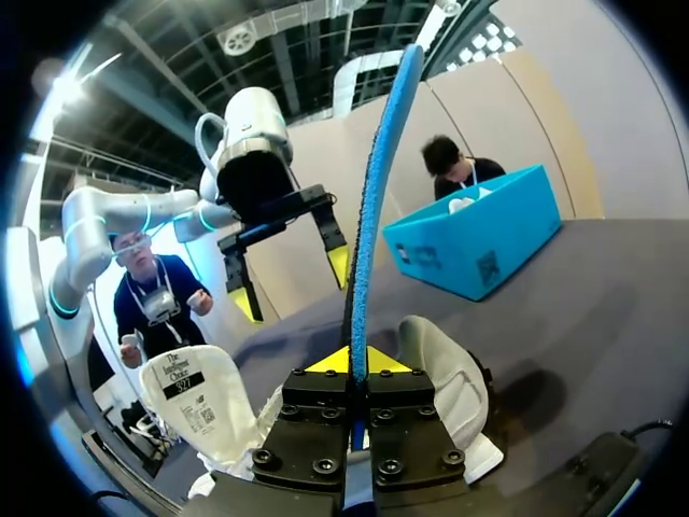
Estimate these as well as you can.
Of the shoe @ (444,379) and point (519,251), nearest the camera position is the shoe @ (444,379).
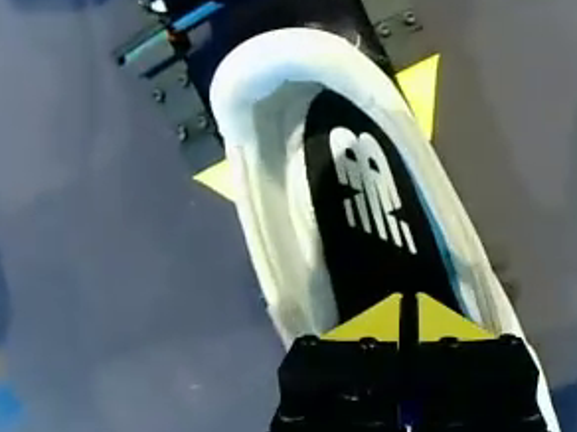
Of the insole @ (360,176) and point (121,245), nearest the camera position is the insole @ (360,176).
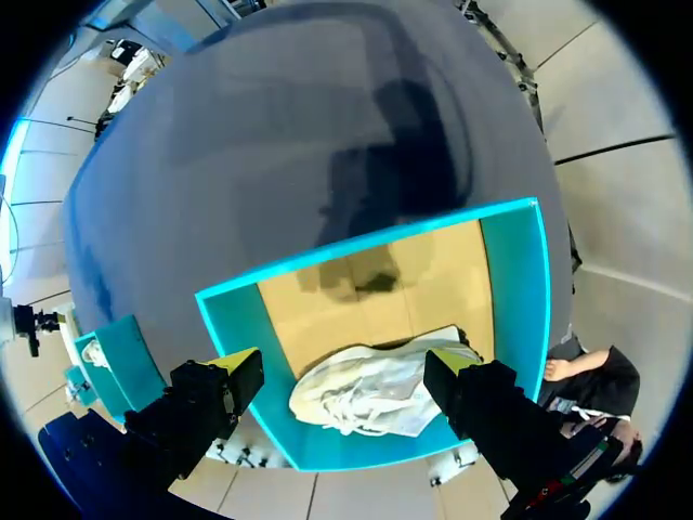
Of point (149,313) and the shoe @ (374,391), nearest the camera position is the shoe @ (374,391).
